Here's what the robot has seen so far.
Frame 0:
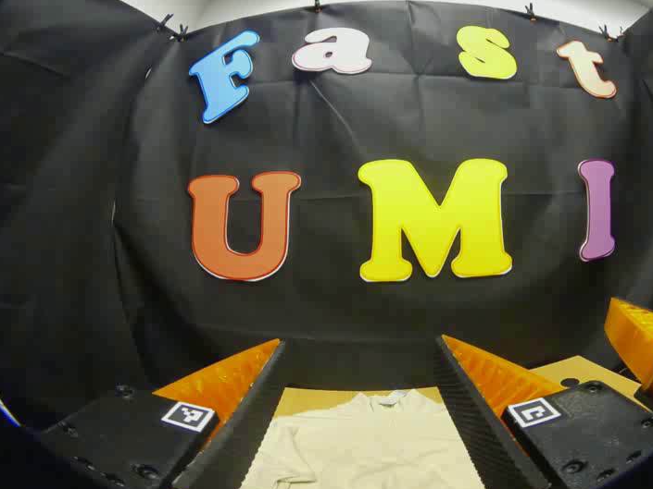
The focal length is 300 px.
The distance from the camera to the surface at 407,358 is 622 millimeters.
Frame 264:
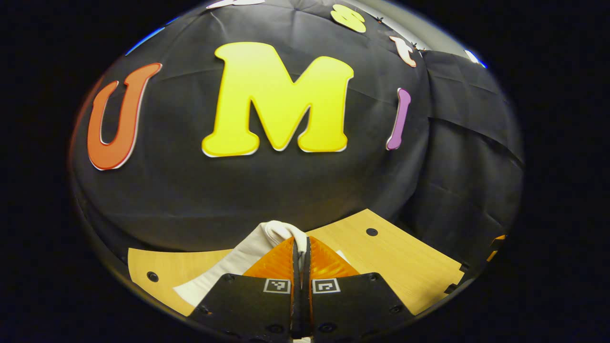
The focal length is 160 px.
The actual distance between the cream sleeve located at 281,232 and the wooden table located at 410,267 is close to 557 millimeters.
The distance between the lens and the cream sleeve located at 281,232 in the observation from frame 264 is 144 millimeters.
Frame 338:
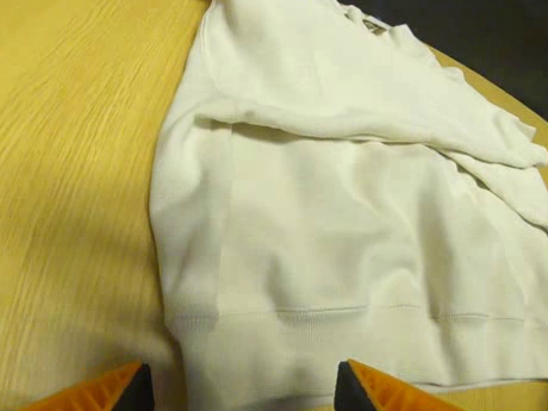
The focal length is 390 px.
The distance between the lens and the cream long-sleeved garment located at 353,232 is 216 millimeters.
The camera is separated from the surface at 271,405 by 153 millimeters.
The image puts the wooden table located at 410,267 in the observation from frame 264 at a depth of 350 millimeters.
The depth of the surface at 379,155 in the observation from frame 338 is 266 millimeters.
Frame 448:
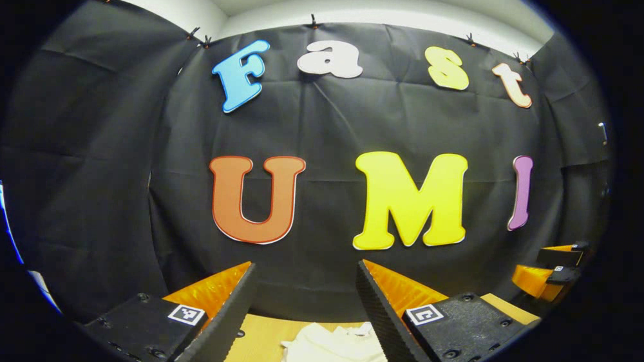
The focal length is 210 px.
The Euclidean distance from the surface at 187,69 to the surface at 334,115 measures 688 millimeters.
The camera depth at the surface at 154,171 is 548 millimeters.
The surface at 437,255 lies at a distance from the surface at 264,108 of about 738 millimeters.
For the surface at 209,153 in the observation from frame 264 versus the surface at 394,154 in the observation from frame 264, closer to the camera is the surface at 209,153 in the observation from frame 264.
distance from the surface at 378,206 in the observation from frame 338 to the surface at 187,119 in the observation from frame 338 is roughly 132 millimeters
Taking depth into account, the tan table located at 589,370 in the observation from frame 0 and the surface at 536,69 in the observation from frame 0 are 952 millimeters apart.
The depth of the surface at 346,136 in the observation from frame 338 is 267 millimeters.
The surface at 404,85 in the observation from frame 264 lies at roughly 395 millimeters from the camera.
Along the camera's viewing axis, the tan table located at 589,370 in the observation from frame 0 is 456 millimeters out.
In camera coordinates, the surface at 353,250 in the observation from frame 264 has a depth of 446 millimeters.
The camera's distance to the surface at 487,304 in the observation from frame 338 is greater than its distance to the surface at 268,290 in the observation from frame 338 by 47 millimeters.
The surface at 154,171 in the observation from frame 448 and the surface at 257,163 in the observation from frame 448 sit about 399 millimeters from each other.
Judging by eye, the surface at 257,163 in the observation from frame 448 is 583 millimeters from the camera.
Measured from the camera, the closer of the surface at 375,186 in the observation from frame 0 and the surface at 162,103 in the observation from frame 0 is the surface at 375,186 in the observation from frame 0.
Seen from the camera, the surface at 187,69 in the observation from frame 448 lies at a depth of 613 millimeters.
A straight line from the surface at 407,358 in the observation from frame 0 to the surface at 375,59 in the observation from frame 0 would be 859 millimeters long.
